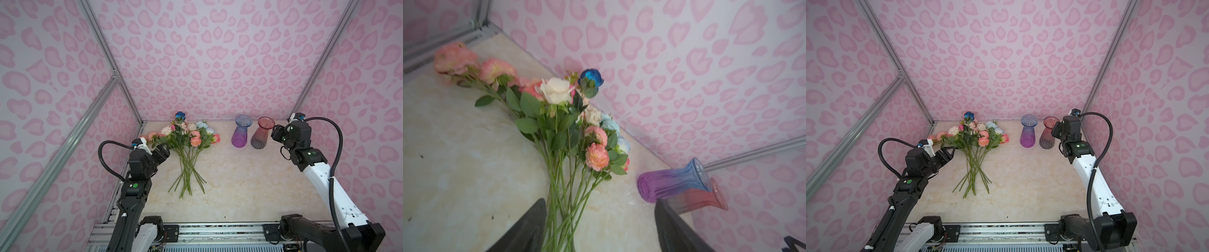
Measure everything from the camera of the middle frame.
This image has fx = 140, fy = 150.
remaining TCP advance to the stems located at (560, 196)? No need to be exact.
17 centimetres
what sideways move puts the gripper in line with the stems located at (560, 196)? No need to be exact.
9 centimetres to the left
